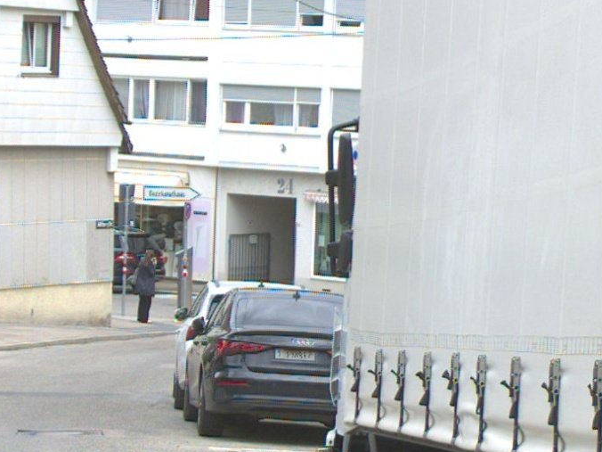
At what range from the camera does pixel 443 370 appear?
11907 mm

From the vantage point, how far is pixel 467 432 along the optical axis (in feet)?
37.9

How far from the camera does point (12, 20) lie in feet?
194

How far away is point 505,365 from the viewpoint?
1069 centimetres

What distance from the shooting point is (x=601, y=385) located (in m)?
9.11

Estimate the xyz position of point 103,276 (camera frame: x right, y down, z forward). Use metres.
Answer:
(-4.05, 1.03, 62.59)

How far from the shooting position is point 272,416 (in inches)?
1124

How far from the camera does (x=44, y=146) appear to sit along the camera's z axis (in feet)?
200

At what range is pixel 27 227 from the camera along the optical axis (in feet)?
198

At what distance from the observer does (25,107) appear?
2361 inches

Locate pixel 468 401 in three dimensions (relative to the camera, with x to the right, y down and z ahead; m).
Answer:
(0.62, 0.65, 11.34)

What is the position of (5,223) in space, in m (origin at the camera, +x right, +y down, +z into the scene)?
(-5.80, -0.06, 59.90)
